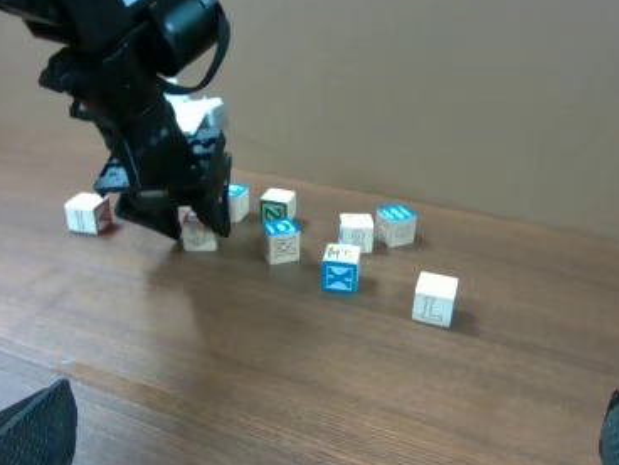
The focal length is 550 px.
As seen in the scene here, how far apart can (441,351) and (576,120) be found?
0.298m

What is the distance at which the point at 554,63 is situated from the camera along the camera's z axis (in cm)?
52.1

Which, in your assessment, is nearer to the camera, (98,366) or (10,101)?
(98,366)

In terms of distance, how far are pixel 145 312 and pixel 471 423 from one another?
25.5 cm

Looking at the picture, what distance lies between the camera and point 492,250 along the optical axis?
21.17 inches

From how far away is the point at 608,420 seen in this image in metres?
0.092

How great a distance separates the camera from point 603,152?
538 millimetres

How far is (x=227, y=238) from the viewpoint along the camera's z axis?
54.5 centimetres

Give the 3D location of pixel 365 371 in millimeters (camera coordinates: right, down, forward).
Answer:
(39, 96, 379)

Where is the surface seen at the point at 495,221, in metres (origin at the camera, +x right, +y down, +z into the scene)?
(0.206, -0.012, 0.593)

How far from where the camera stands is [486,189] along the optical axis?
60.2cm

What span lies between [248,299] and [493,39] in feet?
1.152

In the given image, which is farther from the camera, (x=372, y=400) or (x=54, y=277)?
(x=54, y=277)

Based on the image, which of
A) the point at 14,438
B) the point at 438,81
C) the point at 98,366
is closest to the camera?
the point at 14,438

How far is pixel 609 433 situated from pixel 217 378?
12.10 inches

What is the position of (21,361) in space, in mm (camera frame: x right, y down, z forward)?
(-195, 87, 381)

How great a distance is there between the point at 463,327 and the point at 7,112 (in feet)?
2.464

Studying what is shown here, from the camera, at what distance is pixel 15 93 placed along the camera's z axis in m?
0.814

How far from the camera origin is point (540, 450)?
32.0 centimetres

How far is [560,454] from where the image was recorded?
0.318 meters

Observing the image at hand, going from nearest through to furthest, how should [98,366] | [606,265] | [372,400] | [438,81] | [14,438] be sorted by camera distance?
[14,438], [372,400], [98,366], [606,265], [438,81]

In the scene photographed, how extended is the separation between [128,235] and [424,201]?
12.93 inches

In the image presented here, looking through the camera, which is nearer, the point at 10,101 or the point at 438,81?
the point at 438,81
